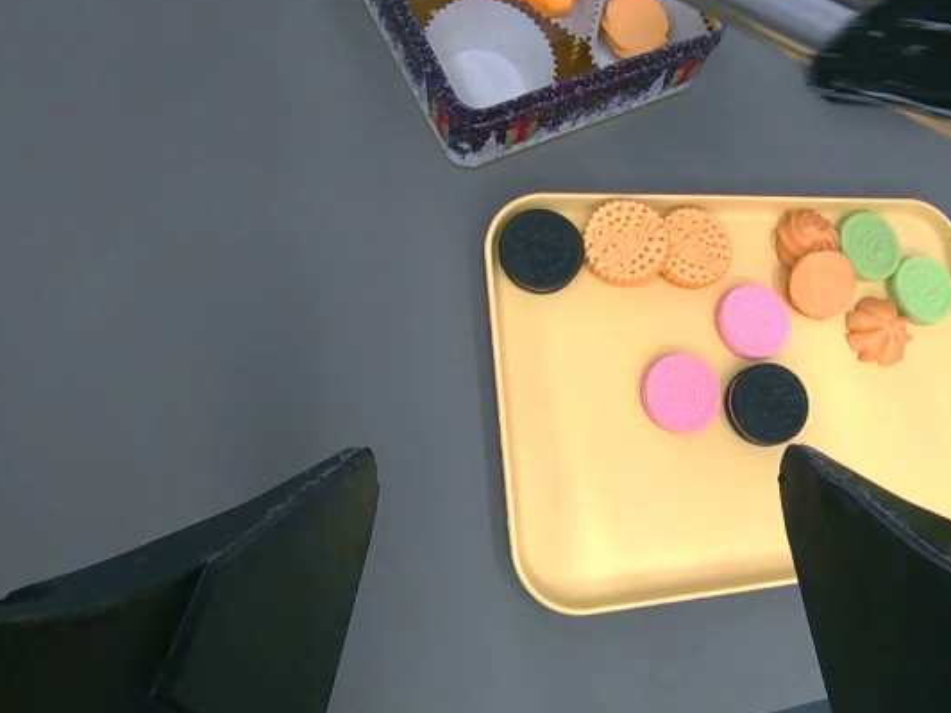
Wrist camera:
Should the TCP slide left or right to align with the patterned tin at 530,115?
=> left
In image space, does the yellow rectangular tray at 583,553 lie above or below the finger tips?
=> below
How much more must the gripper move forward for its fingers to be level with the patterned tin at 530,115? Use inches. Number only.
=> 10.0
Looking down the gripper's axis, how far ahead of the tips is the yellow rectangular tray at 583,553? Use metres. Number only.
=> 0.078
